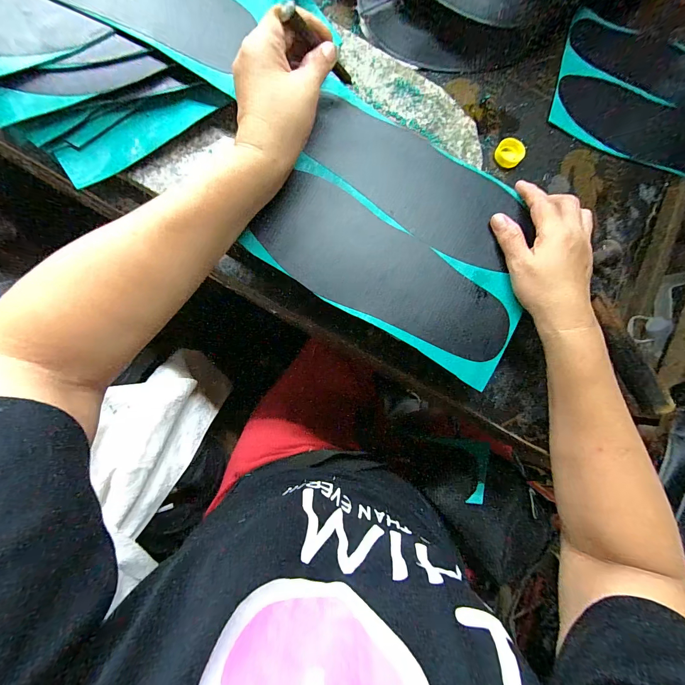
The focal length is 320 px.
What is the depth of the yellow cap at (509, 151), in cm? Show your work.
Endpoints: (509, 136), (509, 169)
True span ~ 3.8 cm
Apparent span = 169 - 136 = 33 px
Distance from the camera = focal length * true span / apparent span = 320 * 3.8 / 33 = 36.8 cm
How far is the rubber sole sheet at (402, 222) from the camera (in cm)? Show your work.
Endpoints: (289, 176), (521, 311)
True span ~ 25.3 cm
Apparent span = sqrt((521 - 289)**2 + (311 - 176)**2) = 268 px
Distance from the camera = focal length * true span / apparent span = 320 * 25.3 / 268 = 30.2 cm
